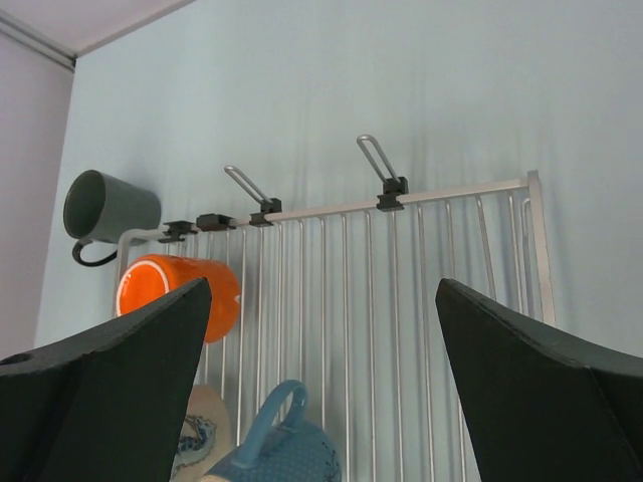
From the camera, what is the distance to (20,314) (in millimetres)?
697

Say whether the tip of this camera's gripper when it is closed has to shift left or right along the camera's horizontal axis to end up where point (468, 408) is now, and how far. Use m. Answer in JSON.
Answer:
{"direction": "right", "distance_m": 0.045}

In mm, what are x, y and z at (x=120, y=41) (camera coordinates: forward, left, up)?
(677, 359, 351)

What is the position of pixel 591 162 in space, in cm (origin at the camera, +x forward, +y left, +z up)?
(30.8, -21.0, 6.4)

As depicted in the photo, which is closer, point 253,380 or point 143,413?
point 143,413

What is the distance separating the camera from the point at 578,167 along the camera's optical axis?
31.2cm

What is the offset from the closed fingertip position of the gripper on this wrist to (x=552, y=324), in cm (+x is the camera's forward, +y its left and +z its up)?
(13.9, -16.9, -4.4)

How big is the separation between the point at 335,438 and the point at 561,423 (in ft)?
1.116

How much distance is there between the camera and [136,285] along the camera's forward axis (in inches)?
14.20

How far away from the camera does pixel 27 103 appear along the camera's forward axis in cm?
72.5

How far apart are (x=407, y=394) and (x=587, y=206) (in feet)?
0.704

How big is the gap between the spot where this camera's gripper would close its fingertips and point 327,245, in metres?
0.263

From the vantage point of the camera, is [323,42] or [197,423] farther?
[323,42]

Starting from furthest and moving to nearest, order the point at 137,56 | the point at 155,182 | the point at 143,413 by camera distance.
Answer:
the point at 137,56
the point at 155,182
the point at 143,413

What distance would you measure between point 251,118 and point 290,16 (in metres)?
0.138

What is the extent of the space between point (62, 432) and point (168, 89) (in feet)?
2.014

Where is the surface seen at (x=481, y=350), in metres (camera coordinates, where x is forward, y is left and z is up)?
(0.108, -0.043, -0.030)

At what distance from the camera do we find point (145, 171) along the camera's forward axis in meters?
0.584

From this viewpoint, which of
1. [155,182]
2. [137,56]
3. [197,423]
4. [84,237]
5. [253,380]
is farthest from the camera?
[137,56]

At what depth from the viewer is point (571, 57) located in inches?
12.86

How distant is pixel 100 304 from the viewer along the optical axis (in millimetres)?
584

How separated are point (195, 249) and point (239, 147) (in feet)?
0.465

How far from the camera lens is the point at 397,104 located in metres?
0.399

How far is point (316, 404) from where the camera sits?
388mm

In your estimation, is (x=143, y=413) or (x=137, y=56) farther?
(x=137, y=56)

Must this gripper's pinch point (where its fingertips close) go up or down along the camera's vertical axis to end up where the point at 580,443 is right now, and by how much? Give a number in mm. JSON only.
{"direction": "down", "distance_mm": 18}

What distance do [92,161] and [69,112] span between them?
151mm
